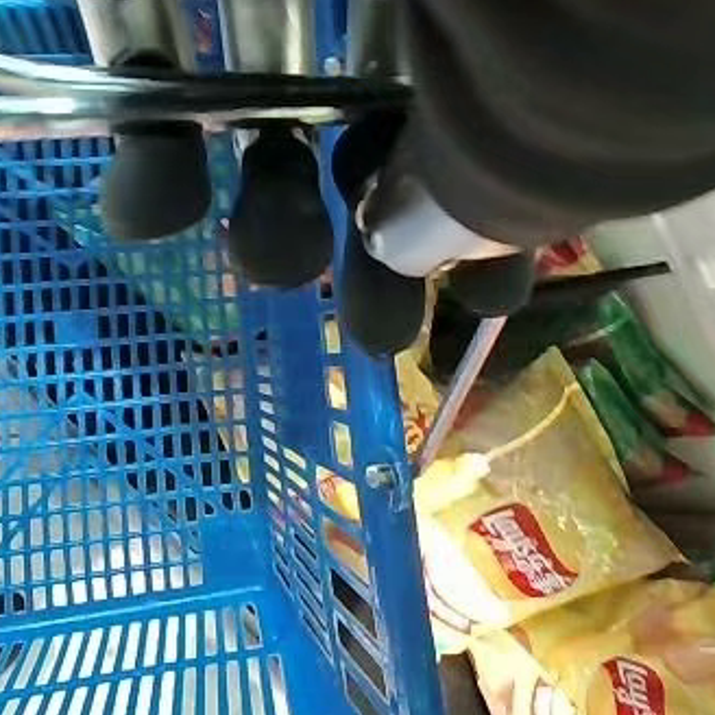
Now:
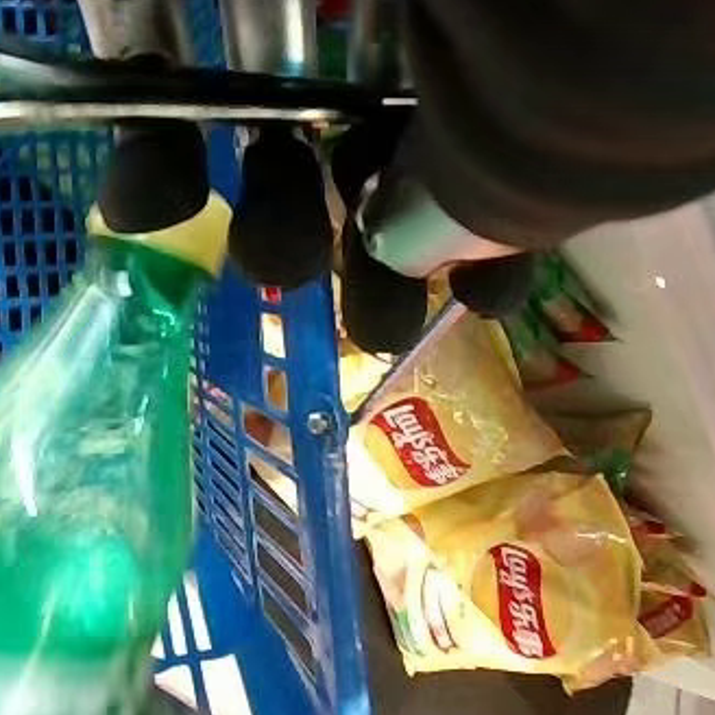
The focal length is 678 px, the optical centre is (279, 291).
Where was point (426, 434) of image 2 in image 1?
[528, 541]
